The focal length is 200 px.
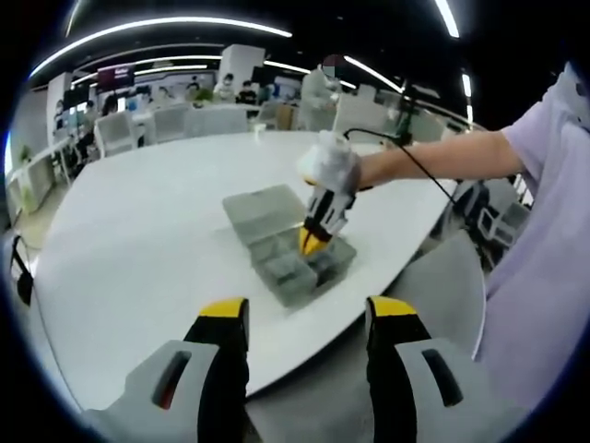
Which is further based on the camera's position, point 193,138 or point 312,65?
point 312,65

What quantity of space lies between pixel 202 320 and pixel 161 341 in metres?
0.229

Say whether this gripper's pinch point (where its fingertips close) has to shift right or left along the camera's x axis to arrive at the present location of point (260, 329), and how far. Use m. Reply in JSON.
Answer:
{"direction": "left", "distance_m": 0.059}

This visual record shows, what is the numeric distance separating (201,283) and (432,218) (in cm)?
76.9

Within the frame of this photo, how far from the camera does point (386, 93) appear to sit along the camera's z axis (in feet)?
14.520

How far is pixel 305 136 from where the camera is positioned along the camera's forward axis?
1382mm

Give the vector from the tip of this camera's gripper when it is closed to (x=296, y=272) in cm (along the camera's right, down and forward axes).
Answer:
(-0.8, 3.9, 16.9)

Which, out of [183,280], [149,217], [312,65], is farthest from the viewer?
[312,65]

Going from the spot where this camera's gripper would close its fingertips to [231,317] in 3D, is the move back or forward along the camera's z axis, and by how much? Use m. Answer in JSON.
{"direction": "back", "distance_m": 0.043}

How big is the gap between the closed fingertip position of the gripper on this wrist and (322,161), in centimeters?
17.1

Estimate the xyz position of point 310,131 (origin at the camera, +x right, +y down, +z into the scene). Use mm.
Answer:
(62, -721, 1596)

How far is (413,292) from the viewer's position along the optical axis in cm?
31.0

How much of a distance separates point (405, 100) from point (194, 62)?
18.921 feet

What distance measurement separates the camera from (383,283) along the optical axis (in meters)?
0.355

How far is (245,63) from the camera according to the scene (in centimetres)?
406.7

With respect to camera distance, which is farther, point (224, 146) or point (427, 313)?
point (224, 146)

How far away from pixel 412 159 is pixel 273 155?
720 mm

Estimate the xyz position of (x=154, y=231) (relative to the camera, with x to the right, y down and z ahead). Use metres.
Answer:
(-0.340, 0.037, 0.353)

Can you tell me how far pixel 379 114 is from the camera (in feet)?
4.858

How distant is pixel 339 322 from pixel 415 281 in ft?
0.599

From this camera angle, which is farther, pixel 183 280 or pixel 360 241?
pixel 360 241

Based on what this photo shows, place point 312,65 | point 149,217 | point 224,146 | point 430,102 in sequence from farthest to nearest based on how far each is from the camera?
1. point 312,65
2. point 430,102
3. point 224,146
4. point 149,217

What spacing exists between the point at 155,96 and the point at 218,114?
5.332 metres

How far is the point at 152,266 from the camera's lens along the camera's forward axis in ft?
0.921

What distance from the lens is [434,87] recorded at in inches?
135.83

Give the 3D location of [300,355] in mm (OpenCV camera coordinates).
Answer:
(-4, 196, 222)

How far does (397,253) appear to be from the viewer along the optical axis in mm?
440
